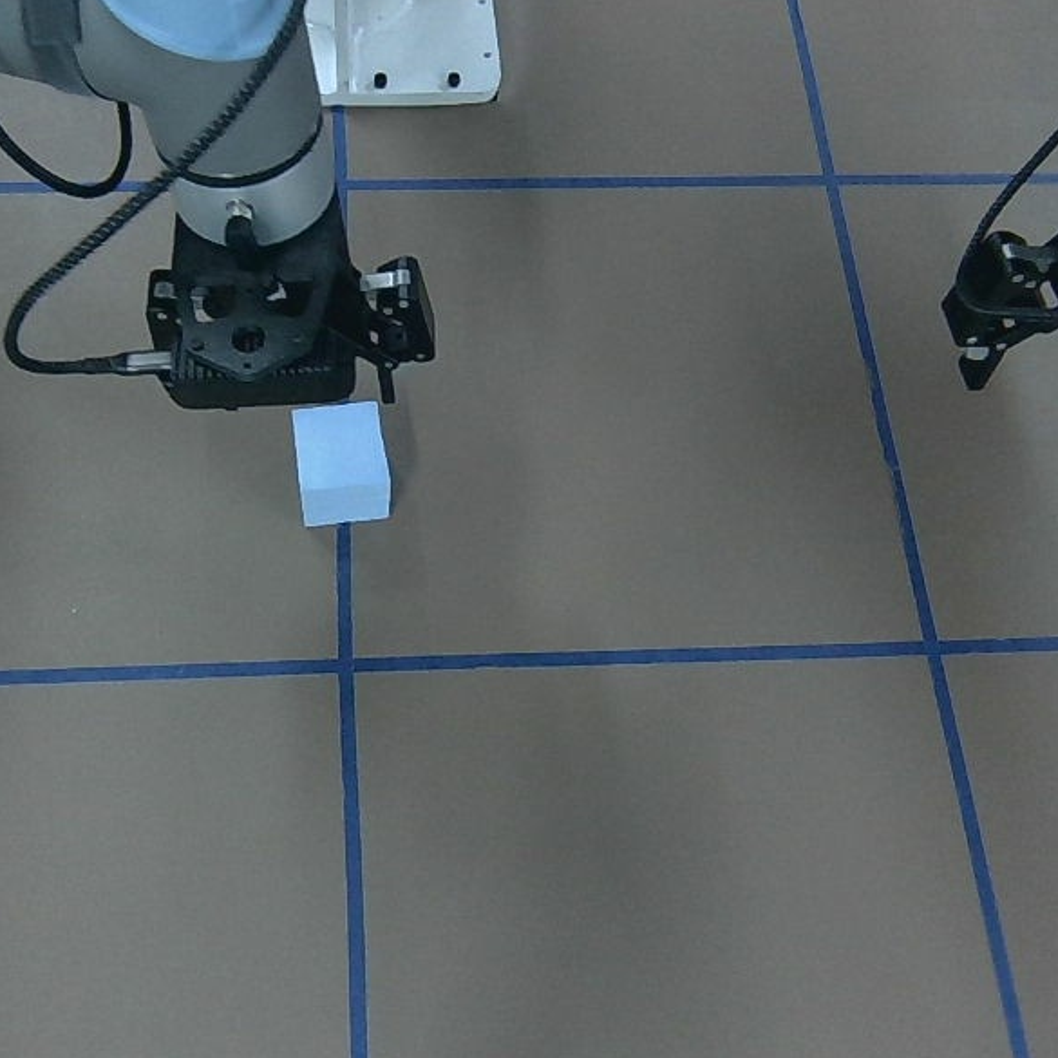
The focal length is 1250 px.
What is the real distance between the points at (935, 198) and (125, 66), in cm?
75.9
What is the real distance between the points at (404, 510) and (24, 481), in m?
0.27
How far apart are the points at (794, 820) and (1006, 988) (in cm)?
15.5
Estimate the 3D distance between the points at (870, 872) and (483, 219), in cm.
55.8
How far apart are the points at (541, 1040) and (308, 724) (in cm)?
24.0
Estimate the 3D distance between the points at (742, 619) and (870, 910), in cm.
20.2
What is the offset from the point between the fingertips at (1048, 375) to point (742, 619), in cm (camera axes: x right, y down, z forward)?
-12.9, 15.0, 16.6
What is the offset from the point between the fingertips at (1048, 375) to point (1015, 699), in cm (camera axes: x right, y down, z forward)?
5.3, 20.3, 15.3
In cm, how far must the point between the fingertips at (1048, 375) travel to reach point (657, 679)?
30.6
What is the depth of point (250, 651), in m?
0.84
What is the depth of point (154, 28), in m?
0.45
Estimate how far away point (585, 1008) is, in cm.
75.1
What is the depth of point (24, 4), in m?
0.48
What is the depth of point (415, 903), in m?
0.78
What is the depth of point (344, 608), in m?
0.85
